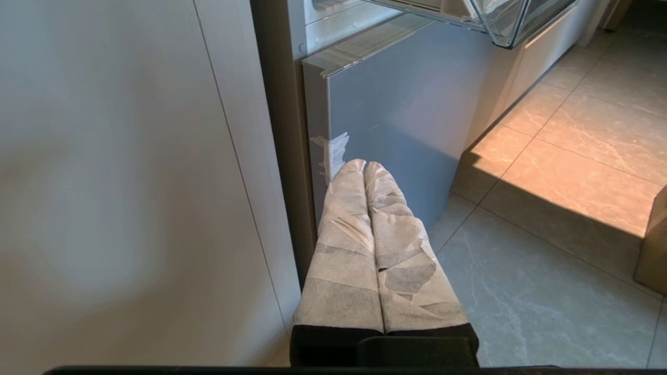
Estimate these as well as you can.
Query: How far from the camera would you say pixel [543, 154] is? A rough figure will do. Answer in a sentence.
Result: The camera sees pixel [543, 154] at a depth of 1.5m.
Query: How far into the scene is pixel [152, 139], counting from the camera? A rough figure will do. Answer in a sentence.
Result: Pixel [152, 139] is at a depth of 0.4m.
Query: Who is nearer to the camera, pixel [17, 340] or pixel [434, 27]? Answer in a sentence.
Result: Looking at pixel [17, 340] and pixel [434, 27], the camera sits closer to pixel [17, 340].
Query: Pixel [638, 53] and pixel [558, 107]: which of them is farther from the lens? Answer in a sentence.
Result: In this photo, of pixel [638, 53] and pixel [558, 107], the more distant one is pixel [638, 53].
